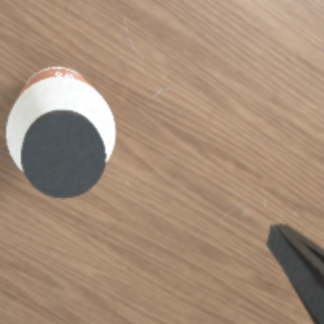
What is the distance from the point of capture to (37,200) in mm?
321

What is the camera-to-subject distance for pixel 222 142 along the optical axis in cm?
33.9

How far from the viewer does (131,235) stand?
340 millimetres

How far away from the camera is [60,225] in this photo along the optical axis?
1.076 ft

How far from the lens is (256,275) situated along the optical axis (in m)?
0.367

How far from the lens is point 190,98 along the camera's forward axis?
1.073 feet

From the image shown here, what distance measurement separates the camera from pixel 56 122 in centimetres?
17.0

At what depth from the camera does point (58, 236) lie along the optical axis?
33.0 cm
